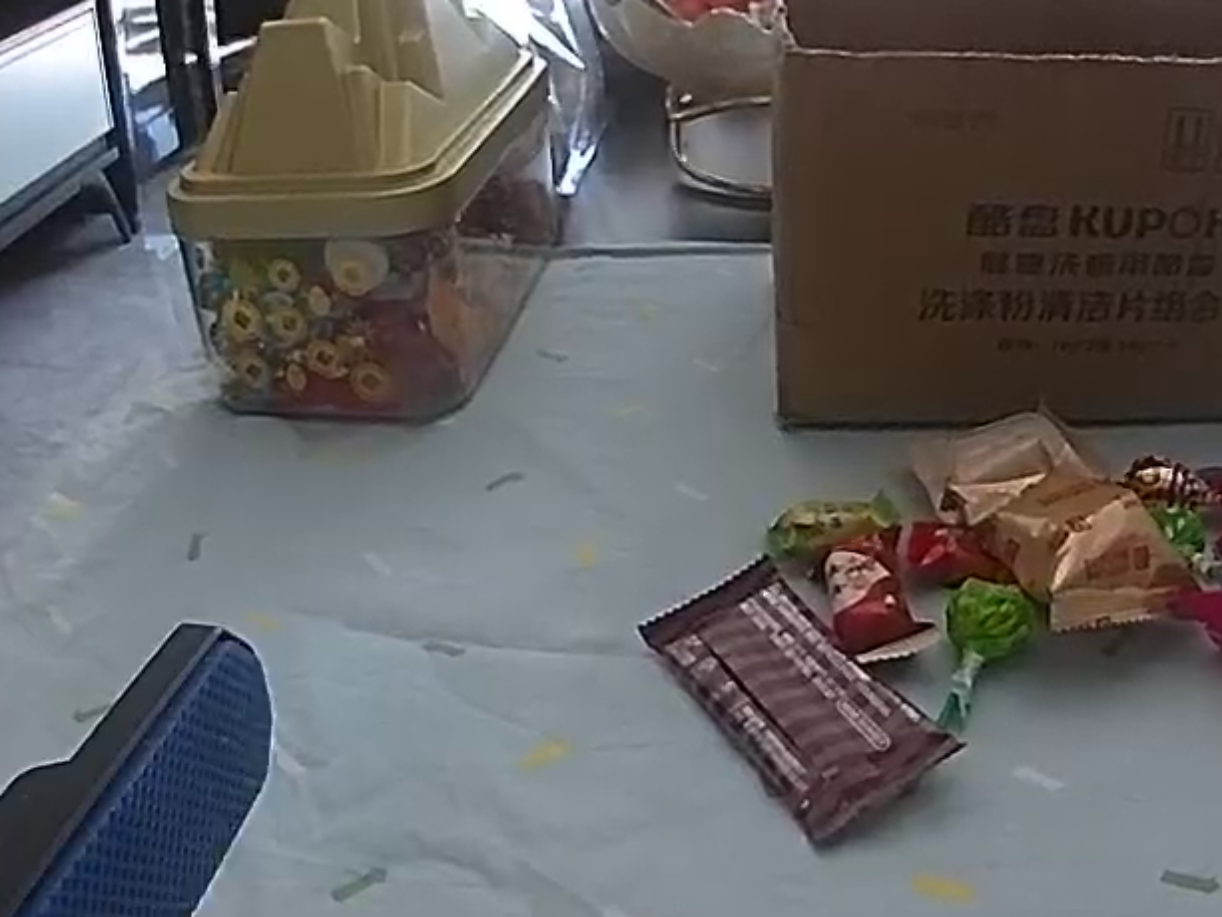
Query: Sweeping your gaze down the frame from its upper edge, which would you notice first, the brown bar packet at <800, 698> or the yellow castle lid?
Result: the yellow castle lid
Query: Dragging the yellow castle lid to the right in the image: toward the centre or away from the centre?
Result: toward the centre
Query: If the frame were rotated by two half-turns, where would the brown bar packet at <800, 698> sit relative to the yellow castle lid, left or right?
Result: right
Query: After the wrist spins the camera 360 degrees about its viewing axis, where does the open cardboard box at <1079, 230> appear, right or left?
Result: right
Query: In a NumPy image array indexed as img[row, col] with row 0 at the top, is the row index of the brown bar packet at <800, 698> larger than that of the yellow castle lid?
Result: yes
